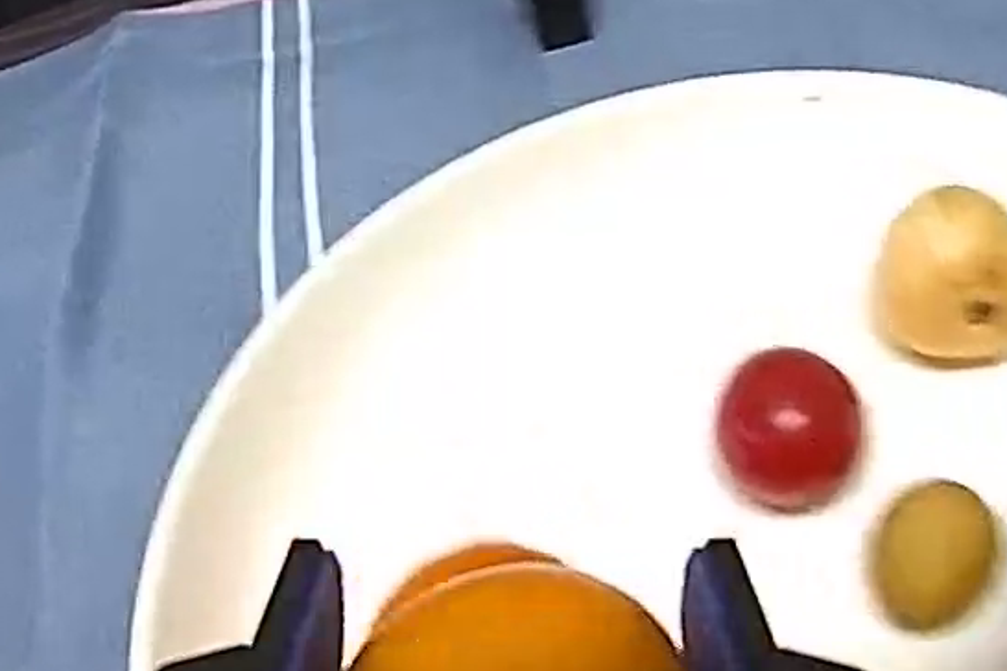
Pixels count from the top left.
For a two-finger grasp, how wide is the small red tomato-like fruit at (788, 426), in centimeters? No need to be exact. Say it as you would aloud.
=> Three centimetres.
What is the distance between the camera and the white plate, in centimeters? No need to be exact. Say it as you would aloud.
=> Twenty-five centimetres.
